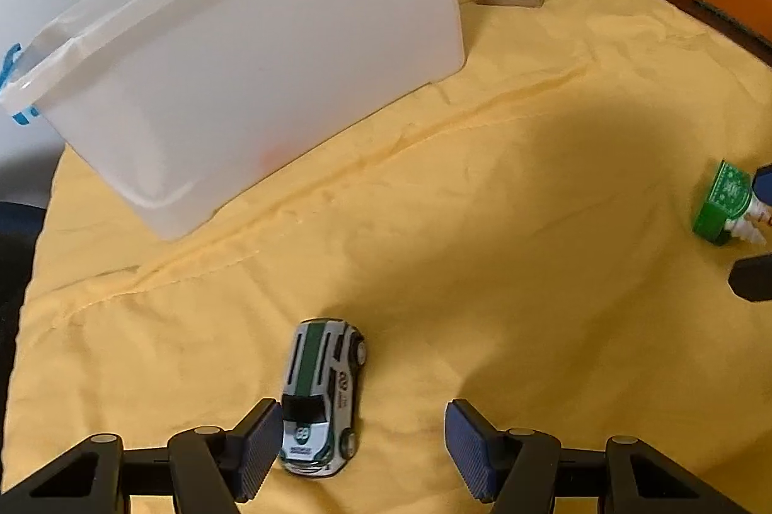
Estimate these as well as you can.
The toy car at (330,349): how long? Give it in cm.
around 6.0 centimetres
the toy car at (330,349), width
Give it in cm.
around 2.8 centimetres
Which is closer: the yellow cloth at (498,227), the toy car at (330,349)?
the toy car
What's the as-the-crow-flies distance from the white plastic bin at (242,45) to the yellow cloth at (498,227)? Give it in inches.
around 6.0 inches
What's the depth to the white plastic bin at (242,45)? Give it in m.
around 0.200 metres
